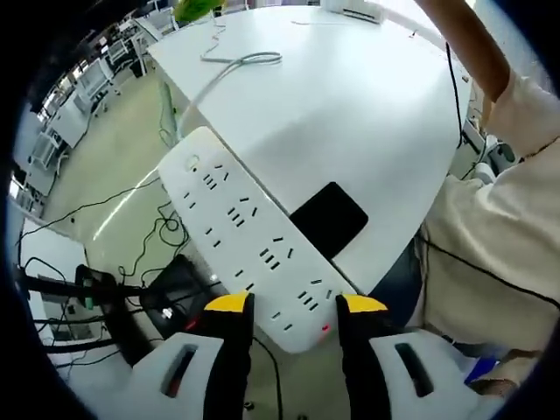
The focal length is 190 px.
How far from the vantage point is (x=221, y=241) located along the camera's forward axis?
13.3 centimetres

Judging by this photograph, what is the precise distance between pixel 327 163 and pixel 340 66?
0.24 metres

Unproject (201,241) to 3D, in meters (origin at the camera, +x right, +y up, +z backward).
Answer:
(-0.072, -0.025, -0.133)

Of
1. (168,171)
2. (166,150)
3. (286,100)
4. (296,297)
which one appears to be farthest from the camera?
(166,150)

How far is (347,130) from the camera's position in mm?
190

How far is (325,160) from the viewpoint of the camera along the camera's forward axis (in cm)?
17.5

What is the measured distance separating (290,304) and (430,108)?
0.40 meters

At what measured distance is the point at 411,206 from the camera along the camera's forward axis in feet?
0.54

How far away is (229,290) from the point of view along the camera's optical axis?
0.12 metres

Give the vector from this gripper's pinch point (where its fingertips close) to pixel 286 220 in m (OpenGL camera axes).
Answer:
(-0.002, 0.043, -0.013)

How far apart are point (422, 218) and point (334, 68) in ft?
0.91

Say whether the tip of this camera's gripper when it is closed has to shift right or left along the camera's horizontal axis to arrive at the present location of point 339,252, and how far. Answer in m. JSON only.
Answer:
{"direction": "right", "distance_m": 0.042}

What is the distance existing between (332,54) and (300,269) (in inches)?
15.69

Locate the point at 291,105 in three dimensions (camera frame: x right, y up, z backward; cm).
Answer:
(-0.1, 12.8, -20.0)

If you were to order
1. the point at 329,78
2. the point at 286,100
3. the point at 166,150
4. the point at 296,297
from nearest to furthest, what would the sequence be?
1. the point at 296,297
2. the point at 286,100
3. the point at 329,78
4. the point at 166,150

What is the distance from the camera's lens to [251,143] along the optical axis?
17.7 cm

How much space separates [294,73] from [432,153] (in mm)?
239

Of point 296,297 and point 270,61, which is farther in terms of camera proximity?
point 270,61

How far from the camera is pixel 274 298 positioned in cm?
12.1

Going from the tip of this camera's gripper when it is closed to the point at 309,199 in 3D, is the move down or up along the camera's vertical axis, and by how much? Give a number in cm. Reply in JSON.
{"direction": "up", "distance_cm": 6.0}

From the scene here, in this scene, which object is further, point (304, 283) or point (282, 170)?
point (282, 170)

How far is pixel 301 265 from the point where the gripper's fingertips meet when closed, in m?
0.01

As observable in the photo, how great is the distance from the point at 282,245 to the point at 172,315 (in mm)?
932

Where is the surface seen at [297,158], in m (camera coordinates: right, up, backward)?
(0.005, 0.050, -0.173)

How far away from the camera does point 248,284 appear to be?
0.12 metres

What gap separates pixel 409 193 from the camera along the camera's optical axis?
16.9 centimetres
